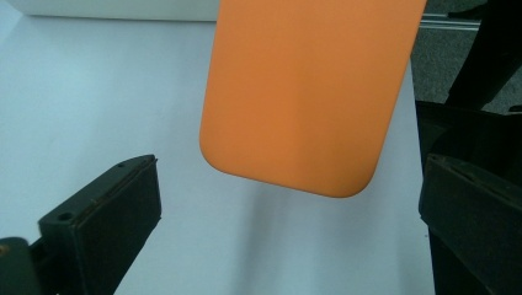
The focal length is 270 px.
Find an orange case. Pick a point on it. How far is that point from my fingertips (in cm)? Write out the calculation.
Where the fingertips would meet: pixel (285, 162), depth ≈ 11.2 cm
Orange case: pixel (310, 57), depth ≈ 9.3 cm
Ahead = object depth - fingertip depth = 9.3 - 11.2 = -1.9 cm
Right of the fingertips ≈ 0.7 cm
Down from the fingertips ≈ -3.8 cm
Straight-line distance = sqrt(ahead^2 + right^2 + down^2) = sqrt((-1.9)^2 + 0.7^2 + (-3.8)^2) = 4.3 cm
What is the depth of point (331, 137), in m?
0.106
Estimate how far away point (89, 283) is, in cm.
5.3
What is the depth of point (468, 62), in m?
0.404
